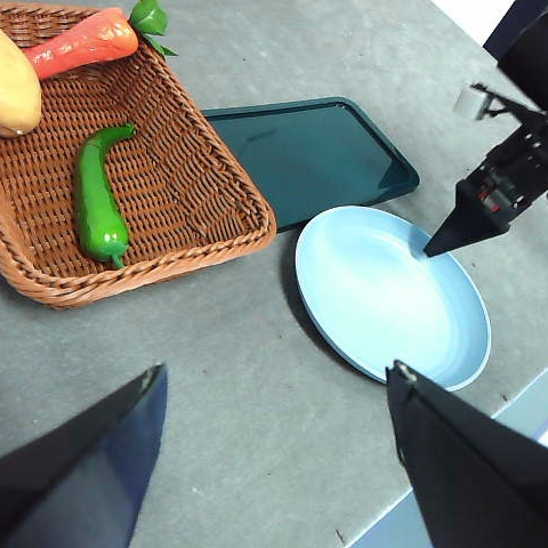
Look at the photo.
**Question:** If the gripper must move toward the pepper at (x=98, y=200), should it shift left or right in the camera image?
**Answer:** left

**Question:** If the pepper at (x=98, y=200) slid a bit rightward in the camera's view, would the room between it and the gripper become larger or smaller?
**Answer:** smaller

